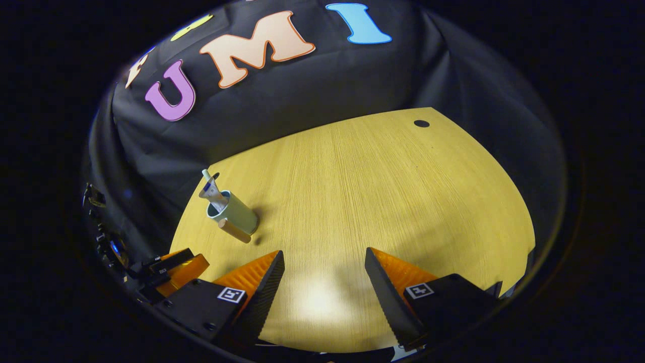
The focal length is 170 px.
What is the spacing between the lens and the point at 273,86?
0.385 meters

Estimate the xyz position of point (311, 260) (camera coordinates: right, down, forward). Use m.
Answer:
(-0.018, 0.131, 0.227)

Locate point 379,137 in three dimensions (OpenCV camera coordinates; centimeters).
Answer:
(14.5, -13.9, 38.1)

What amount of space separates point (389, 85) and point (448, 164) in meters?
0.344

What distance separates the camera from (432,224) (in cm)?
20.3

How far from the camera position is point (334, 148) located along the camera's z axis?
15.79 inches

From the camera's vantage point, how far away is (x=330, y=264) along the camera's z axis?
21.4 centimetres

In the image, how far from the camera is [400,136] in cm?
36.2

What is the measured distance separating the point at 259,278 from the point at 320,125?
1.714 ft

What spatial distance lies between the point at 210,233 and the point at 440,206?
50.7 cm

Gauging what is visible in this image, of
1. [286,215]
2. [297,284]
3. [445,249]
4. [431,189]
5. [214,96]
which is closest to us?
[445,249]

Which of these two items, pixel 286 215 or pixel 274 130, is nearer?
pixel 286 215

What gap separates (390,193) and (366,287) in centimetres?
17.8

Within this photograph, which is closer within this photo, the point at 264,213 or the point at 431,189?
the point at 431,189

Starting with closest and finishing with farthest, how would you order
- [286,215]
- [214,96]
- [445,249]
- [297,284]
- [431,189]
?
1. [445,249]
2. [297,284]
3. [431,189]
4. [286,215]
5. [214,96]

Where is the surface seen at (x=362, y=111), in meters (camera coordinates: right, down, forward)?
(0.130, -0.281, 0.475)

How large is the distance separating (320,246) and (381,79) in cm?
53.7

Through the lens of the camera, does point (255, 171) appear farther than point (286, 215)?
Yes

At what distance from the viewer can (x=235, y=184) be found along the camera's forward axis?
1.425 ft

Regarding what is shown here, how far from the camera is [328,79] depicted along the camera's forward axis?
383 millimetres

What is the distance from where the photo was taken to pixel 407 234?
20.8 cm

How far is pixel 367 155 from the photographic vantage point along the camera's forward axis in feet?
1.145

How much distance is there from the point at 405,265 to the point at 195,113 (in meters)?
0.687
